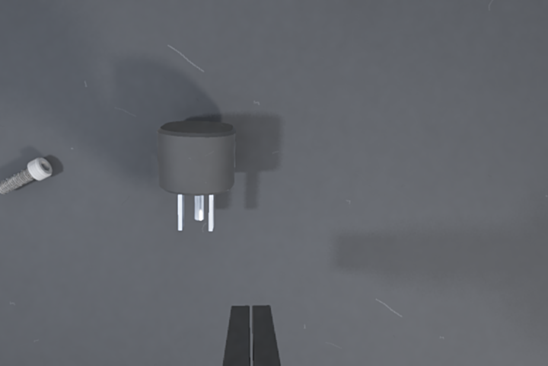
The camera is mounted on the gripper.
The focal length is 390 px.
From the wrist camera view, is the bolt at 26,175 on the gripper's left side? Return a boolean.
true

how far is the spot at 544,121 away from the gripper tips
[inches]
about 6 in

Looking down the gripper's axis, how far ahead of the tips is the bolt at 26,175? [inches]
about 2 in

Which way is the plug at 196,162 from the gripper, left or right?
left

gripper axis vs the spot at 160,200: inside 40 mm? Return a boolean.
false

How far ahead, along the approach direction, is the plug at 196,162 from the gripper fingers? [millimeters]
about 26 mm

